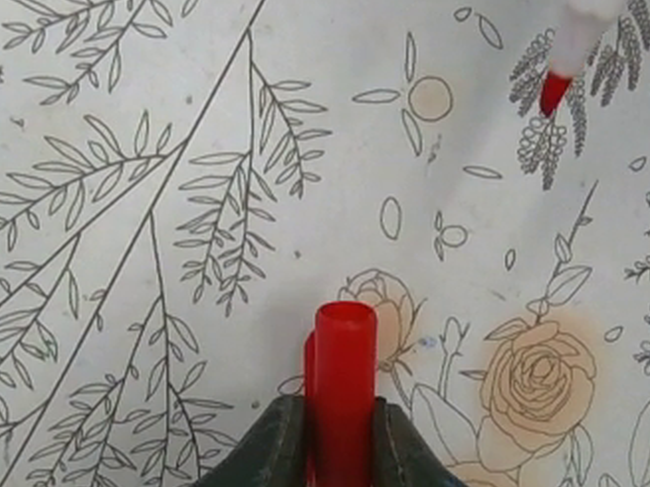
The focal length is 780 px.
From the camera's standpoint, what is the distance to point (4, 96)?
0.15 meters

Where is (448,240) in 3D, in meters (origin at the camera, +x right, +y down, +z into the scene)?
(0.026, 0.000, 0.163)

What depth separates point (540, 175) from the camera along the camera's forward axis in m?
0.17

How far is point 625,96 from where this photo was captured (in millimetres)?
170

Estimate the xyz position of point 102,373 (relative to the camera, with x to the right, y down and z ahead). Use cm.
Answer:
(-4.3, 2.5, 15.1)

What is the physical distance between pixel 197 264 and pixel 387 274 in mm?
39

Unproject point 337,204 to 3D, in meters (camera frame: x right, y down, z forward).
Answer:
(0.003, -0.008, 0.159)

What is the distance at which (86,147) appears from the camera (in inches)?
5.93

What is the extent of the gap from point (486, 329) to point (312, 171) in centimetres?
5.0

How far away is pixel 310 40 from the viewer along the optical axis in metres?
0.16

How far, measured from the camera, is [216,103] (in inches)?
6.10

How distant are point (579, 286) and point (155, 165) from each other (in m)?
0.09

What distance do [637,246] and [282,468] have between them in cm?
10.3

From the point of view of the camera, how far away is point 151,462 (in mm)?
152

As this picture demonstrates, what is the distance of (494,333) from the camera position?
164mm

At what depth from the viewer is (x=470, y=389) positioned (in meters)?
0.16

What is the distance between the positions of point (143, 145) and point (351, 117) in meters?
0.04

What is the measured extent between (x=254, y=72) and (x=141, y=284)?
0.05m
